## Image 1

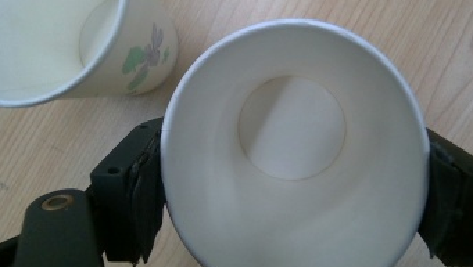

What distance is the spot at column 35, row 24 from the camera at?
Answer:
13.1 centimetres
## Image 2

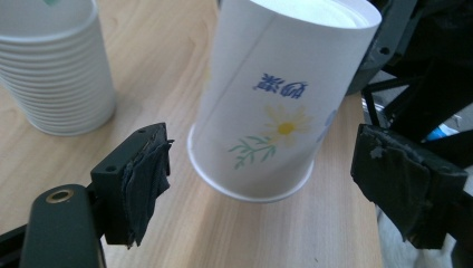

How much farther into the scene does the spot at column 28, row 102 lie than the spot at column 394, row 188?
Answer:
10.0 centimetres
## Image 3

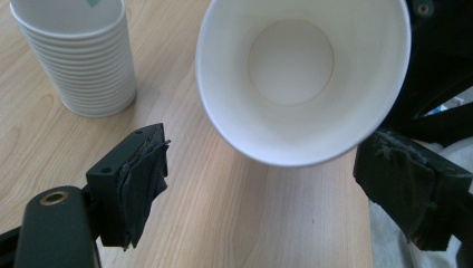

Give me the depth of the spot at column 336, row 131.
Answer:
9.5 centimetres
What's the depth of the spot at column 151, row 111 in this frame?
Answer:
25.6 centimetres
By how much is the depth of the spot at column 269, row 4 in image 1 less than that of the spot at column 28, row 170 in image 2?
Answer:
2.8 centimetres
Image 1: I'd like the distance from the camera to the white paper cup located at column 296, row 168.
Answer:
14.5 centimetres
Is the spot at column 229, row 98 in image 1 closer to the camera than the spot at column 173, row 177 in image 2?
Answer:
yep
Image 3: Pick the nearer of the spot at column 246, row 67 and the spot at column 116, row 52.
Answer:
the spot at column 246, row 67
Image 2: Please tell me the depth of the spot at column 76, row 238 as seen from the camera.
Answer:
5.0 centimetres
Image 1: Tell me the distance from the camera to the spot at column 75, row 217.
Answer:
6.2 centimetres
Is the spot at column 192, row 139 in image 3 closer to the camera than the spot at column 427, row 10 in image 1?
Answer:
nope
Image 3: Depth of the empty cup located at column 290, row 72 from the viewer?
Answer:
11.2 centimetres
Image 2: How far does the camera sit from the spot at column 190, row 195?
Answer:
20.2 centimetres
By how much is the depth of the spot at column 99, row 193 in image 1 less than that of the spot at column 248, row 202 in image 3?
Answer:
16.0 centimetres
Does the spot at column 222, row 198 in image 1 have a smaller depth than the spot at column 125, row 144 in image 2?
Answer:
nope
